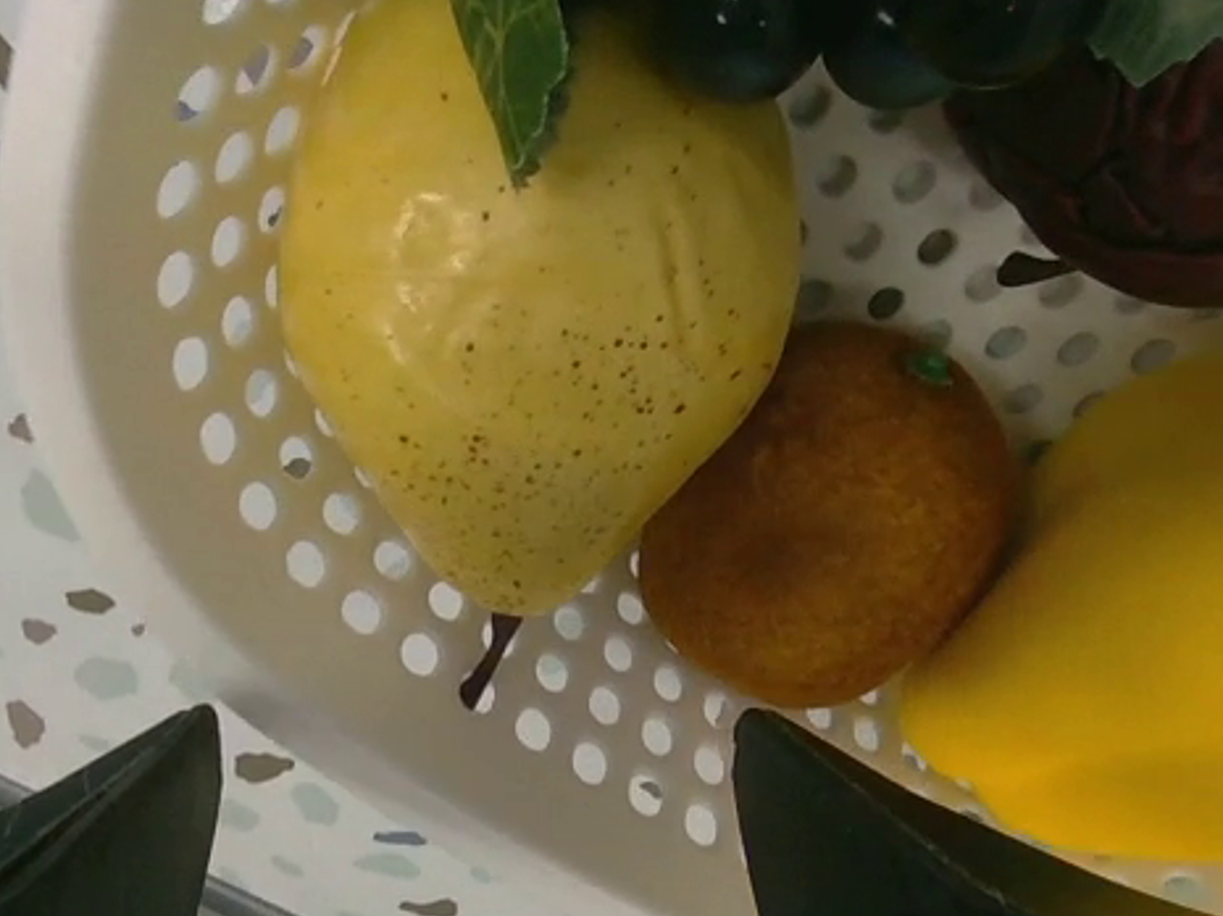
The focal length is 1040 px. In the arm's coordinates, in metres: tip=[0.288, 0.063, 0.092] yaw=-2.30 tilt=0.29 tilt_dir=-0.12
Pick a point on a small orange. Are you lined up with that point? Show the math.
Small orange: at (832, 514)
Spot straight below the gripper: (504, 615)
Offset right in the image ~ 0.049 m
Offset up in the image ~ 0.022 m
Image right, in the arm's axes = (cos(yaw), sin(yaw)) = (cos(-2.30), sin(-2.30)) = (-0.666, -0.746)
Image up, in the arm's axes = (-sin(yaw), cos(yaw)) = (0.746, -0.666)
Move = offset right * image right + offset up * image up = 0.049 * (-0.666, -0.746) + 0.022 * (0.746, -0.666) = (-0.016, -0.051) m
Target = tip + move = (0.288, 0.063) + (-0.016, -0.051) = (0.272, 0.012) m
Distance to move = sqrt((-0.016)**2 + (-0.051)**2) = 0.053 m
Lined up (within 0.02 m)? 0.053 >= 0.02, so no
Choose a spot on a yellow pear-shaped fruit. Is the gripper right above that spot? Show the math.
Yellow pear-shaped fruit: at (529, 330)
Spot straight below the gripper: (504, 615)
Offset right in the image ~ 0.006 m
Offset up in the image ~ 0.059 m
Image right, in the arm's axes = (cos(yaw), sin(yaw)) = (cos(-2.30), sin(-2.30)) = (-0.666, -0.746)
Image up, in the arm's axes = (-sin(yaw), cos(yaw)) = (0.746, -0.666)
Move = offset right * image right + offset up * image up = 0.006 * (-0.666, -0.746) + 0.059 * (0.746, -0.666) = (0.040, -0.044) m
Target = tip + move = (0.288, 0.063) + (0.040, -0.044) = (0.328, 0.019) m
Distance to move = sqrt(0.040**2 + (-0.044)**2) = 0.059 m
Lined up (within 0.02 m)? 0.059 >= 0.02, so no
